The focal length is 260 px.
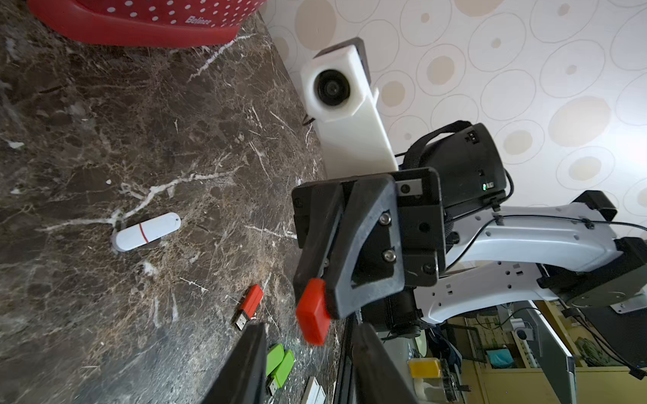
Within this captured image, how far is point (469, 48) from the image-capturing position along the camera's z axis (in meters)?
0.576

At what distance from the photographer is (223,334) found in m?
0.267

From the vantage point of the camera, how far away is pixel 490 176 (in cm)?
21.1

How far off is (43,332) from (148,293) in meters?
0.065

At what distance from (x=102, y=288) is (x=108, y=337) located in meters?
0.034

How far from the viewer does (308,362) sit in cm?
38.4

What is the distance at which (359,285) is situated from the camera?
0.415ft

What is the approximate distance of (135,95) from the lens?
0.807 ft

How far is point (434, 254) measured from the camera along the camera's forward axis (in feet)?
0.537

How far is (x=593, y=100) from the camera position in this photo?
57.7 cm

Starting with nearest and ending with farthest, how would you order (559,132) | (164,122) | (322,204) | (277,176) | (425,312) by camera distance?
(322,204)
(164,122)
(277,176)
(425,312)
(559,132)

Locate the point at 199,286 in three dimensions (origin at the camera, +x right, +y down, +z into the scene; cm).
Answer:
(-12.7, 8.0, 25.6)

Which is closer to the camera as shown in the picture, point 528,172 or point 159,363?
point 159,363

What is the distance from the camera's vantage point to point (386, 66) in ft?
2.049

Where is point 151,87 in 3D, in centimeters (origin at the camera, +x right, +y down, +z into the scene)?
(-18.8, -11.8, 26.5)

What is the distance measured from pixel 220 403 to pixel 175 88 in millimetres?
328

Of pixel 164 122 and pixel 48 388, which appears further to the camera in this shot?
pixel 164 122

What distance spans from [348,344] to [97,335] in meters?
0.420

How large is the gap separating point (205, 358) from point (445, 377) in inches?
31.04

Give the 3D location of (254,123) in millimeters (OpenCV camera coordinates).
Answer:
(-118, -126, 425)

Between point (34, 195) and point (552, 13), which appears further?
point (552, 13)

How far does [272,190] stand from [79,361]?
0.291 m

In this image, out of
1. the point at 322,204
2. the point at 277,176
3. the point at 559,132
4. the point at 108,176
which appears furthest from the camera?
the point at 559,132
